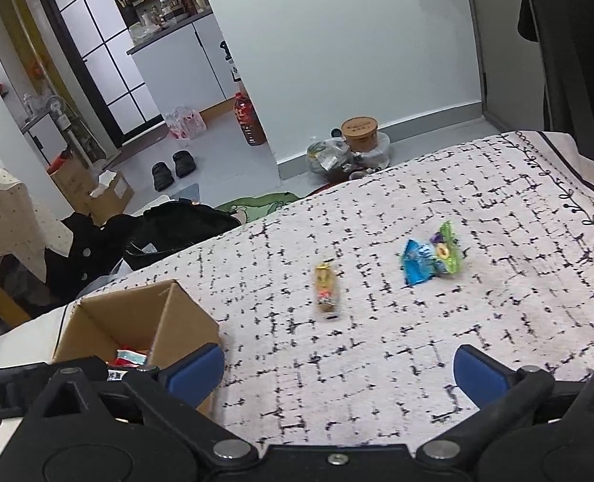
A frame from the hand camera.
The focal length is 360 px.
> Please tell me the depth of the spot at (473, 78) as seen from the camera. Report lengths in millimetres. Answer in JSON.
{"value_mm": 1254}
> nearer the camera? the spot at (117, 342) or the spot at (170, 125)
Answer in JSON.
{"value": "spot at (117, 342)"}
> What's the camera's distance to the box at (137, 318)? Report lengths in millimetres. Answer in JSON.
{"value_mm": 360}
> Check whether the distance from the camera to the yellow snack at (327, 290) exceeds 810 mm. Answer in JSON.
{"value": false}
